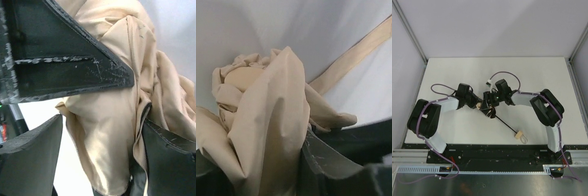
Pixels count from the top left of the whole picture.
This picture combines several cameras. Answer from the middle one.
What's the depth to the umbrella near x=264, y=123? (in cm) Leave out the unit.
8.6
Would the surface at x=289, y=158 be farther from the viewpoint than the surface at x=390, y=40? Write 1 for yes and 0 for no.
0
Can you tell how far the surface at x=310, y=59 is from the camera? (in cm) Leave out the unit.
18.9
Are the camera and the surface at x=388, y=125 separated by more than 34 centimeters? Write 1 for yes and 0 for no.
0
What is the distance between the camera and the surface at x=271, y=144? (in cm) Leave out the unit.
9.4
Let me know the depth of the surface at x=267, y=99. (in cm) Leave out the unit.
8.8
